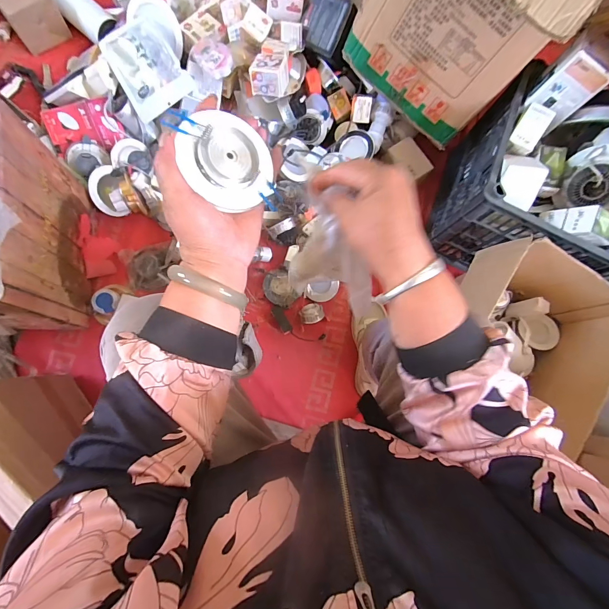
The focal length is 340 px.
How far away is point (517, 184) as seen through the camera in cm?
66.2

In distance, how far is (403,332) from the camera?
31.9 centimetres

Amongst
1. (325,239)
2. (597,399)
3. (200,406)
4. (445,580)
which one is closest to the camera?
(445,580)

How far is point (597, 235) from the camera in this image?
652mm

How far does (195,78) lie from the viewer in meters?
0.774

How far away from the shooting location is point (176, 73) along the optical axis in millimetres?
771

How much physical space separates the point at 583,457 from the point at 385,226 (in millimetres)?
600

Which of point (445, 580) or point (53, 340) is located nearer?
point (445, 580)

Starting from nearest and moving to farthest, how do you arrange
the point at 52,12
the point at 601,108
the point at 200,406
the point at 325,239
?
the point at 200,406 → the point at 325,239 → the point at 601,108 → the point at 52,12

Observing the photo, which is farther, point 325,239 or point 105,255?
point 105,255

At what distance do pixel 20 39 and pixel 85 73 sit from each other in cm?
29.7

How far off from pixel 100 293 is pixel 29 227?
9.39 inches

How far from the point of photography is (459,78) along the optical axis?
2.375 feet

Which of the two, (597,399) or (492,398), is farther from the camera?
(597,399)

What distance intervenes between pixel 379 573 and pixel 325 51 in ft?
3.285

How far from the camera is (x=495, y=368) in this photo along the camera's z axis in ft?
0.903

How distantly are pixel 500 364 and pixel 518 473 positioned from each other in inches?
3.24

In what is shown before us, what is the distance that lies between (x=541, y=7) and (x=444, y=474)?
663 mm

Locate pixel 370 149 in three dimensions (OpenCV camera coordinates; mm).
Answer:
(157, -373, 846)

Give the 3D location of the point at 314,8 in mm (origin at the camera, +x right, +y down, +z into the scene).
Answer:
(20, -691, 836)

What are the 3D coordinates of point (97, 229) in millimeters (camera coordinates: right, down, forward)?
(-500, -178, 809)

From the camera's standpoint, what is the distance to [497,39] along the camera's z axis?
66.4cm

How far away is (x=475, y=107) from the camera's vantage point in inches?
29.76
